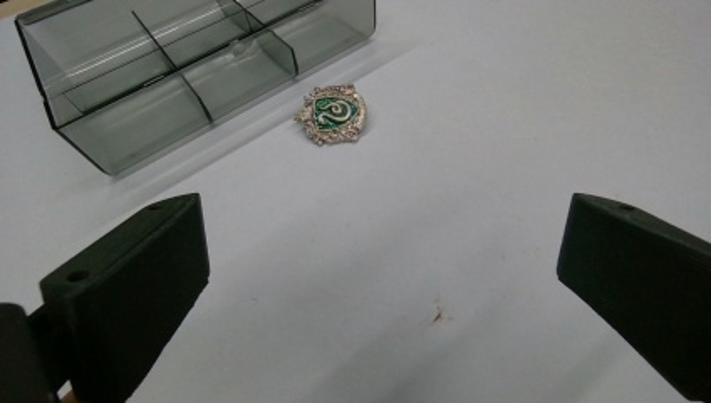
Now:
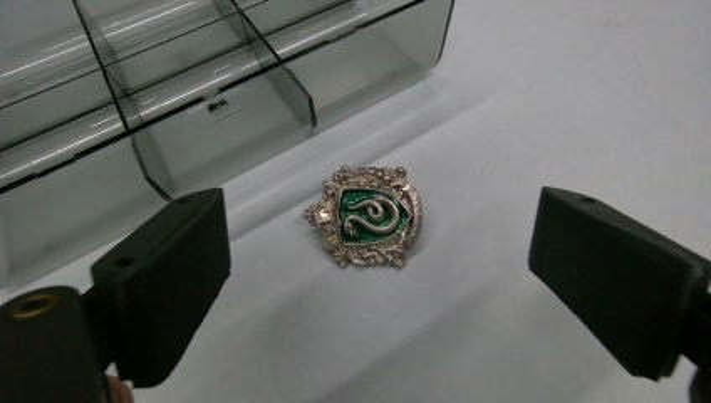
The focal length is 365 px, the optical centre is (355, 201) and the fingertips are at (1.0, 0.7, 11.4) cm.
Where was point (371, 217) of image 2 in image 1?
[334, 113]
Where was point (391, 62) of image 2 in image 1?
[344, 34]
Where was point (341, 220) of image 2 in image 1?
[316, 117]
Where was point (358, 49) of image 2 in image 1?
[322, 29]
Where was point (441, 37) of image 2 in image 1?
[373, 11]
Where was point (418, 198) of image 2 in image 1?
[363, 101]
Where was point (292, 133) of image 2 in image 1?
[283, 77]
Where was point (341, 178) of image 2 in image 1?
[314, 93]
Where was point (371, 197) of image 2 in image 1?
[333, 101]
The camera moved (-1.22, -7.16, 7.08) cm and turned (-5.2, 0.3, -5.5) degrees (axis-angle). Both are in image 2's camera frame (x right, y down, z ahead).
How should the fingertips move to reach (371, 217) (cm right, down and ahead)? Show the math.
In image 1: (334, 113)
Lens distortion: small
With the camera's turn undone = (334, 113) rotated by (5.2, -0.3, 5.5) degrees = (342, 75)
Shift in y = 75 - 217 = -142 px
Pixels from centre = 75 - 201 = -126 px
Depth = (focal length * move down - pixels from centre * move ahead) / shift = (365 * (-7.16) - (-126) * 7.08) / (-142) = (-2613.4 - (-892.08)) / (-142) = -1721.32 / (-142) = 12.1 cm
Right of the camera = (x - centre x) * depth / focal length = (371 - 355) * 12.1 / 365 = 0.5 cm
Down from the camera = (y - centre y) * depth / focal length = (217 - 201) * 12.1 / 365 = 0.5 cm
Offset = (right, down, depth) - fingertips = (0.5, 0.5, 12.1) - (1.0, 0.7, 11.4) = (-0.5, -0.2, 0.7) cm
Between the fingers? maybe
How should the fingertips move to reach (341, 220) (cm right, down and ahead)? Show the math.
In image 1: (316, 117)
Lens distortion: small
With the camera's turn undone = (316, 117) rotated by (5.2, -0.3, 5.5) degrees = (323, 78)
Shift in y = 78 - 220 = -142 px
Pixels from centre = 78 - 201 = -123 px
Depth = (focal length * move down - pixels from centre * move ahead) / shift = (365 * (-7.16) - (-123) * 7.08) / (-142) = (-2613.4 - (-870.84)) / (-142) = -1742.56 / (-142) = 12.3 cm
Right of the camera = (x - centre x) * depth / focal length = (341 - 355) * 12.3 / 365 = -0.5 cm
Down from the camera = (y - centre y) * depth / focal length = (220 - 201) * 12.3 / 365 = 0.6 cm
Offset = (right, down, depth) - fingertips = (-0.5, 0.6, 12.3) - (1.0, 0.7, 11.4) = (-1.5, -0.1, 0.9) cm
Between the fingers? maybe
